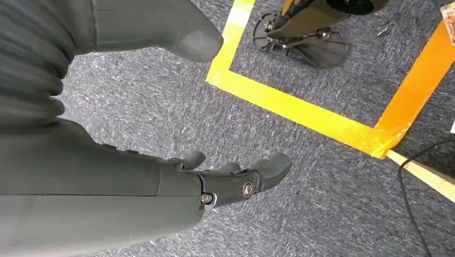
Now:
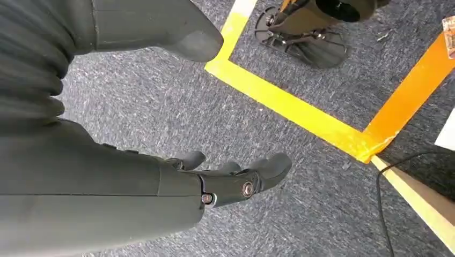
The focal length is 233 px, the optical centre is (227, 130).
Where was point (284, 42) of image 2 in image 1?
[284, 46]
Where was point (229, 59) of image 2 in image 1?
[230, 68]
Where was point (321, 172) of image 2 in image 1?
[336, 172]
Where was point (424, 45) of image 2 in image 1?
[426, 35]
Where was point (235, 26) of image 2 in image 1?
[233, 36]
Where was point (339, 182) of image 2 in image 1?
[356, 181]
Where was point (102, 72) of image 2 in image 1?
[102, 94]
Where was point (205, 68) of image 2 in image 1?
[207, 80]
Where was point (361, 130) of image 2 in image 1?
[372, 126]
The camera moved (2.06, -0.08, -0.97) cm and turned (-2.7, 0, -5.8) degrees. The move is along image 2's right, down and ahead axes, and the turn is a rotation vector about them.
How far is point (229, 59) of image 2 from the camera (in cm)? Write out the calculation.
In image 1: (230, 68)
Lens distortion: small
With the camera's turn undone = (230, 68) rotated by (2.7, 0, 5.8) degrees = (237, 57)
Disparity in x = 237 − 229 = 8 px, too small to triangulate
Estimated depth ≈ 62.5 cm
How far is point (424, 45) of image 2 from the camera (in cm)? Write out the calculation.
In image 1: (426, 35)
Lens distortion: small
With the camera's turn undone = (426, 35) rotated by (2.7, 0, 5.8) degrees = (439, 43)
Disparity in x = 439 − 424 = 15 px
Pixels from centre = 439 − 227 = 212 px
Depth = (focal length × move right − pixels from centre × move ahead) ÷ disparity = (233 × 2.06 − 212 × (-0.97)) ÷ 15 = (479.98 − (-205.64)) ÷ 15 = 685.62 ÷ 15 = 45.7 cm
